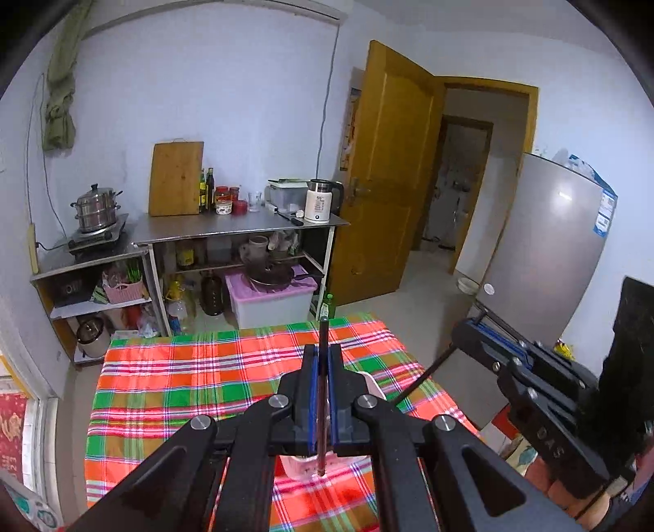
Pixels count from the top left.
Between the surface at (359, 206) and the surface at (462, 167), the one closer to the camera is the surface at (359, 206).
The picture puts the surface at (488, 172) at a depth of 2.19 m.
When the surface at (323, 195) and the surface at (419, 246) are compared by camera distance, the farther is the surface at (419, 246).
In this image, the depth of the surface at (279, 262) is roughly 1.57 m.
The estimated distance from the surface at (488, 172) to the surface at (212, 156) is 2.74 m.
